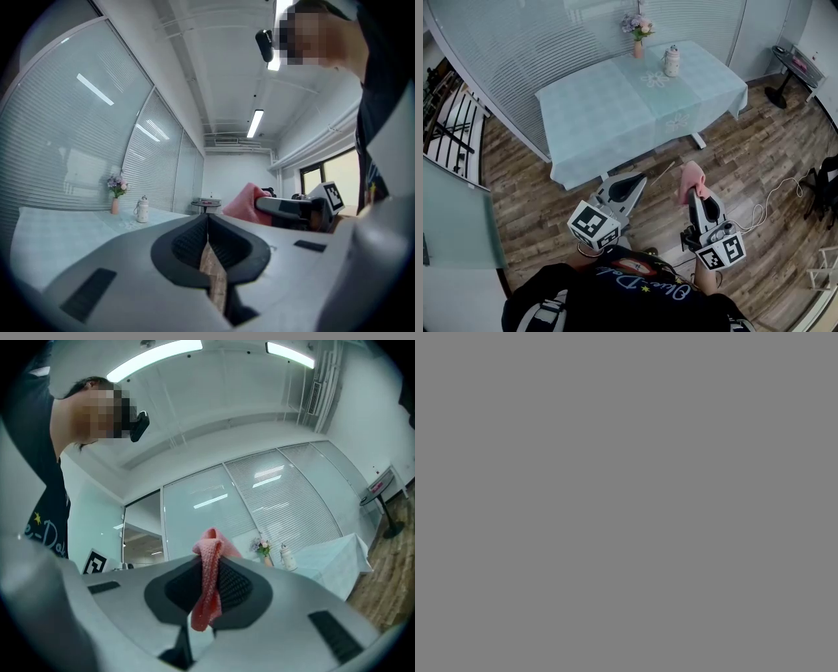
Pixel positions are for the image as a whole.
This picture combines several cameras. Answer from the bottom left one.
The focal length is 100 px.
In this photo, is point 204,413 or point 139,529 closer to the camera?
point 204,413

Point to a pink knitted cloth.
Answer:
(208, 591)

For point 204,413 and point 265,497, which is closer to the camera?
point 265,497

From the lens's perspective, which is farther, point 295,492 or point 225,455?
point 225,455

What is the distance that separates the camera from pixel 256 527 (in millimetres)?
1034

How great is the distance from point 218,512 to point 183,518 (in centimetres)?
45.3

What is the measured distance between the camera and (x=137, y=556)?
262.6 cm

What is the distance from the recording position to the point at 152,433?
65.64 inches

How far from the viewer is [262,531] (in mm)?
993

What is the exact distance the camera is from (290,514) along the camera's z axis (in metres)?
0.993

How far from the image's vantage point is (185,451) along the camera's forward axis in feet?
6.389

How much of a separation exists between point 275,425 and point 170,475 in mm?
2917

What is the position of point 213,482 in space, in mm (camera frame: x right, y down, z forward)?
(87, -342, 1444)

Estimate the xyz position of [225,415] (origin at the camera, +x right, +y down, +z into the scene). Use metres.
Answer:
(0.382, -1.926, 1.667)

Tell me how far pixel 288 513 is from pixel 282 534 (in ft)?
0.947

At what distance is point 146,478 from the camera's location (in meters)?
1.844

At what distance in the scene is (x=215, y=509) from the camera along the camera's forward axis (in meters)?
1.242

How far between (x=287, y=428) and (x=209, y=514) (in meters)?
2.946
